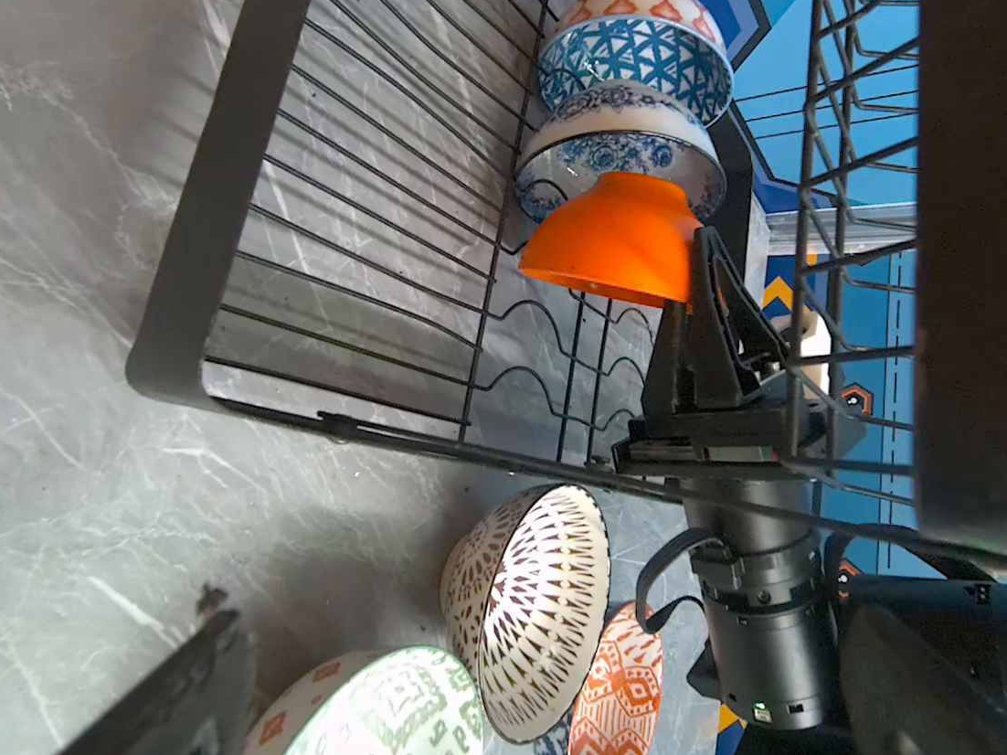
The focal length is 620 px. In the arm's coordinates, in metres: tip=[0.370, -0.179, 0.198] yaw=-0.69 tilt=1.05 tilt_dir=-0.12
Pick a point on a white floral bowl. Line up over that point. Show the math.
White floral bowl: at (620, 128)
Going straight down, the gripper lands at: (71, 474)
Error right in the image ≈ 0.187 m
Error up in the image ≈ 0.131 m
Image right, in the arm's axes = (cos(yaw), sin(yaw)) = (cos(-0.69), sin(-0.69)) = (0.771, -0.637)
Image up, in the arm's axes = (-sin(yaw), cos(yaw)) = (0.637, 0.771)
Move = error right × image right + error up × image up = 0.187 × (0.771, -0.637) + 0.131 × (0.637, 0.771) = (0.228, -0.018) m
Target = tip + move = (0.370, -0.179) + (0.228, -0.018) = (0.598, -0.197) m
Distance to move = √(0.228² + (-0.018)²) = 0.229 m
Lined up before moving (within 0.02 m)? 0.229 ≥ 0.02, so no
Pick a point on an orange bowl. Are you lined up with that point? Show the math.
Orange bowl: at (615, 242)
Going straight down, the gripper lands at: (71, 474)
Error right in the image ≈ 0.173 m
Error up in the image ≈ 0.078 m
Image right, in the arm's axes = (cos(yaw), sin(yaw)) = (cos(-0.69), sin(-0.69)) = (0.771, -0.637)
Image up, in the arm's axes = (-sin(yaw), cos(yaw)) = (0.637, 0.771)
Move = error right × image right + error up × image up = 0.173 × (0.771, -0.637) + 0.078 × (0.637, 0.771) = (0.183, -0.050) m
Target = tip + move = (0.370, -0.179) + (0.183, -0.050) = (0.553, -0.229) m
Distance to move = √(0.183² + (-0.050)²) = 0.190 m
Lined up (within 0.02 m)? 0.190 ≥ 0.02, so no
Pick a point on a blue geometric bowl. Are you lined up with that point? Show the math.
Blue geometric bowl: at (651, 51)
Going straight down, the gripper lands at: (71, 474)
Error right in the image ≈ 0.221 m
Error up in the image ≈ 0.177 m
Image right, in the arm's axes = (cos(yaw), sin(yaw)) = (cos(-0.69), sin(-0.69)) = (0.771, -0.637)
Image up, in the arm's axes = (-sin(yaw), cos(yaw)) = (0.637, 0.771)
Move = error right × image right + error up × image up = 0.221 × (0.771, -0.637) + 0.177 × (0.637, 0.771) = (0.283, -0.004) m
Target = tip + move = (0.370, -0.179) + (0.283, -0.004) = (0.653, -0.183) m
Distance to move = √(0.283² + (-0.004)²) = 0.283 m
Lined up (within 0.02 m)? 0.283 ≥ 0.02, so no
